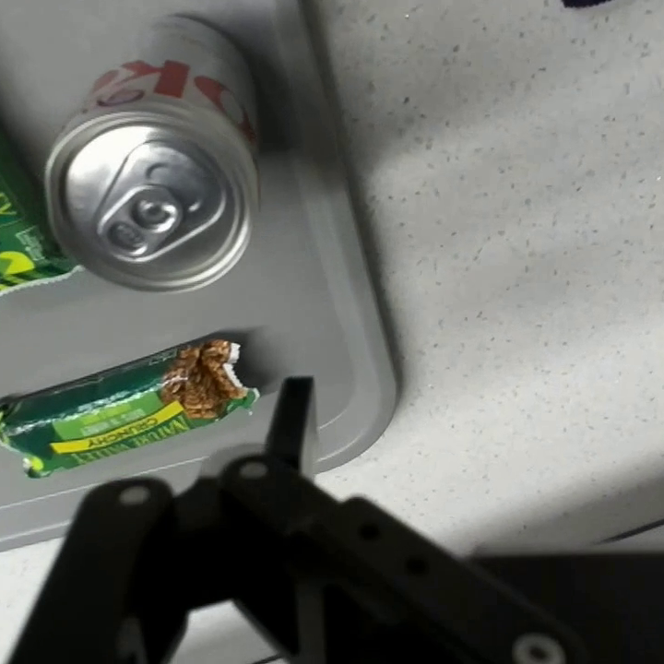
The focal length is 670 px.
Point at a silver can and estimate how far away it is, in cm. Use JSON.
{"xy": [153, 167], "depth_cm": 17.5}
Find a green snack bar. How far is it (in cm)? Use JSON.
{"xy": [128, 407], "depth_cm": 32.4}
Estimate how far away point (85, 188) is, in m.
0.176
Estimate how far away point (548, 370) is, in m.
0.387
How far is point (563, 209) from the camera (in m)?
0.325
